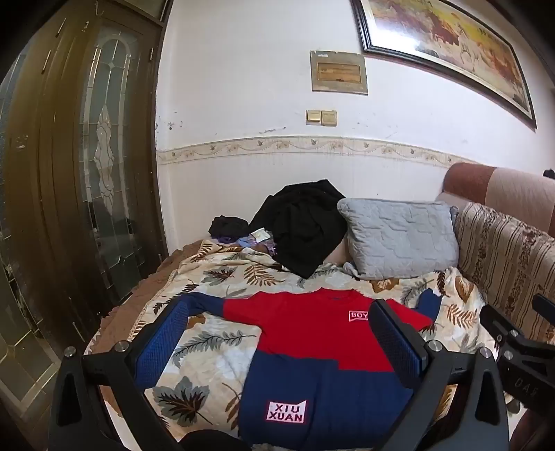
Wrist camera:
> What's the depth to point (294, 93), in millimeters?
987 millimeters
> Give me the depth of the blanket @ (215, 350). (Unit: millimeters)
451 millimeters
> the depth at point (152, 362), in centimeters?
6.5 centimeters
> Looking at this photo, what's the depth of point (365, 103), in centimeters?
94.0 centimeters
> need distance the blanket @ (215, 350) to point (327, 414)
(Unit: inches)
11.7 inches
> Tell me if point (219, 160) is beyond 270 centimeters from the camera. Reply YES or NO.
NO
